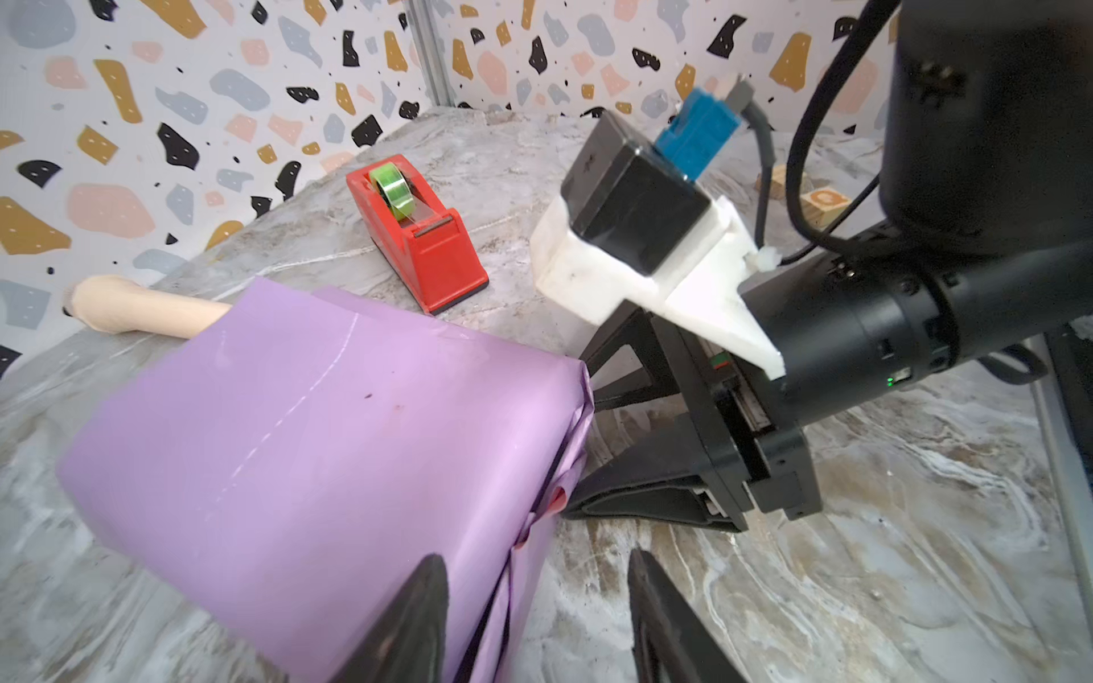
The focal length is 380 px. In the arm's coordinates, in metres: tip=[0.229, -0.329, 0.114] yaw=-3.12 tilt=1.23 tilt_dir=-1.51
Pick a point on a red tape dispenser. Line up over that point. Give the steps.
Red tape dispenser: pixel (419, 233)
Spot straight below the gripper: (565, 656)
Gap right in the image: about -0.087 m
Gap up in the image: about 0.228 m
Image right, in the arm's axes = (cos(yaw), sin(yaw)) = (cos(-3.12), sin(-3.12)) = (-1.000, -0.022)
Image up, in the arm's axes = (-sin(yaw), cos(yaw)) = (0.022, -1.000)
Move = gap right * image right + gap up * image up = -0.087 * (-1.000, -0.022) + 0.228 * (0.022, -1.000) = (0.092, -0.226) m
New position = tip + move = (0.229, -0.329) + (0.092, -0.226) = (0.321, -0.555) m
Length of the move = sqrt(0.092^2 + (-0.226)^2) = 0.244 m
Lined up already (within 0.02 m)? 0.244 >= 0.02, so no
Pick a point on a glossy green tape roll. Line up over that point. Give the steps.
Glossy green tape roll: pixel (385, 176)
Spot straight below the gripper: (565, 656)
Gap right in the image: about -0.126 m
Gap up in the image: about 0.299 m
Image right, in the arm's axes = (cos(yaw), sin(yaw)) = (cos(-3.12), sin(-3.12)) = (-1.000, -0.022)
Image up, in the arm's axes = (-sin(yaw), cos(yaw)) = (0.022, -1.000)
Move = gap right * image right + gap up * image up = -0.126 * (-1.000, -0.022) + 0.299 * (0.022, -1.000) = (0.133, -0.296) m
New position = tip + move = (0.229, -0.329) + (0.133, -0.296) = (0.362, -0.625) m
Length of the move = sqrt(0.133^2 + (-0.296)^2) = 0.325 m
Lined up already (within 0.02 m)? 0.325 >= 0.02, so no
